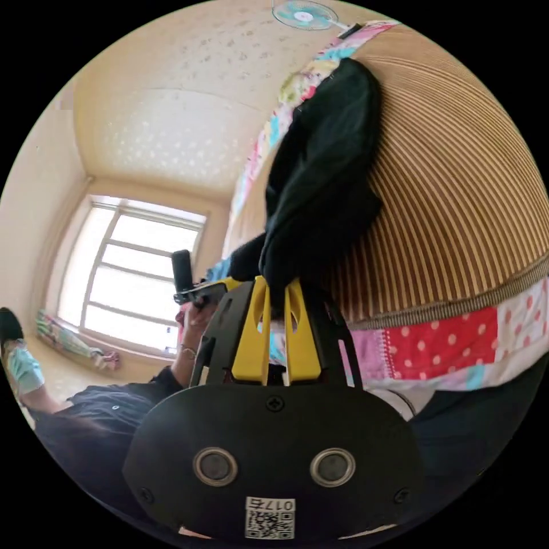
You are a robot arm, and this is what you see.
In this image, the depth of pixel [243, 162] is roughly 1391 mm.
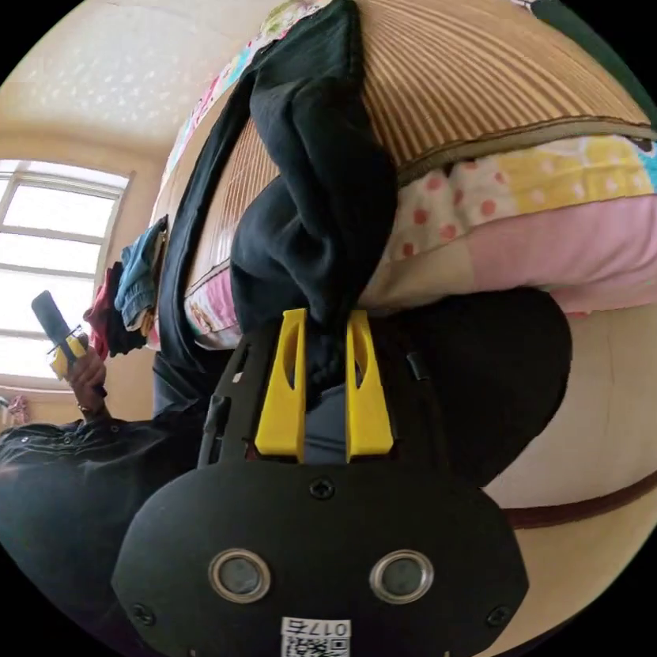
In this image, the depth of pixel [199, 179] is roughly 339 mm.
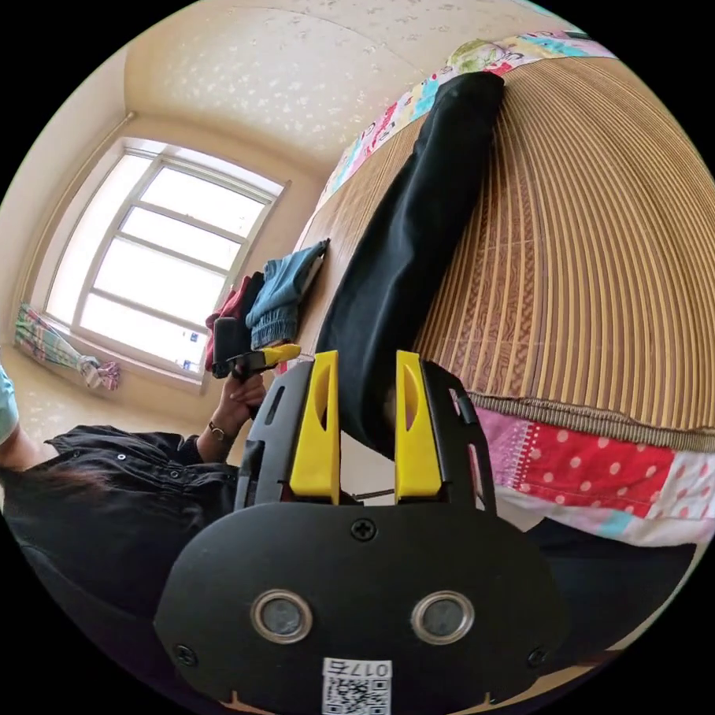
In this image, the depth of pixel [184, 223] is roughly 1289 mm.
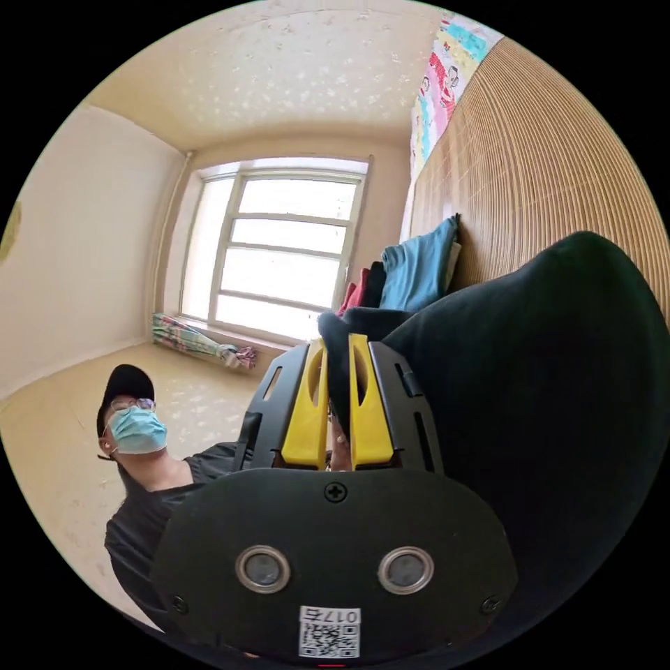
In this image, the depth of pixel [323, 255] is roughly 1593 mm.
